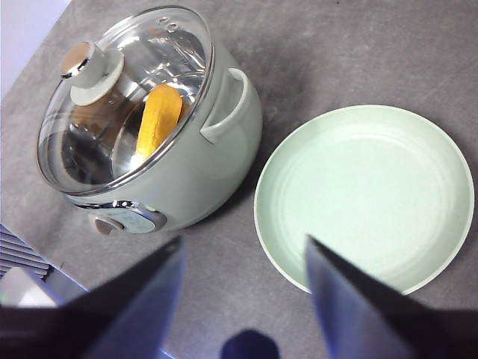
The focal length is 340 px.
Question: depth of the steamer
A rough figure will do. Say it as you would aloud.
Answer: thirty-two centimetres

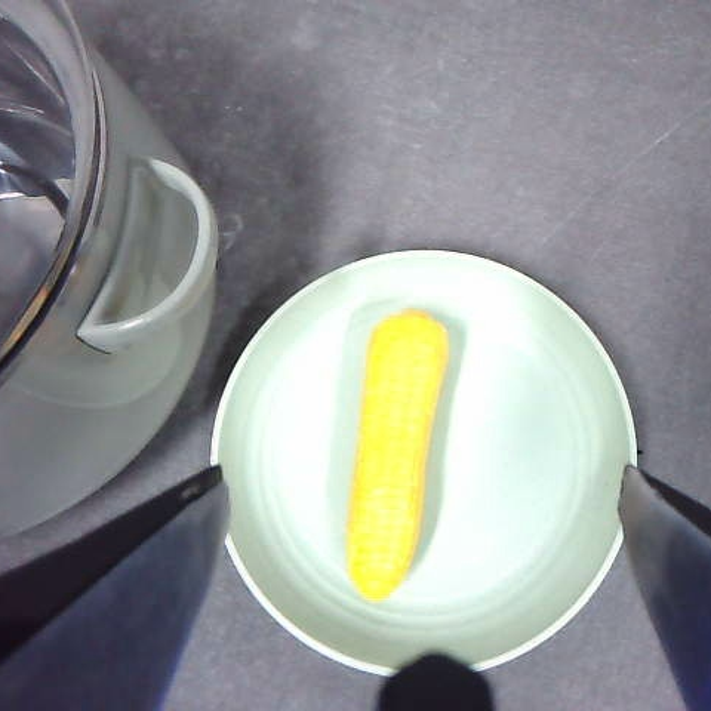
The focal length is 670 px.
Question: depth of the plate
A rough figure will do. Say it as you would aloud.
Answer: thirty-four centimetres

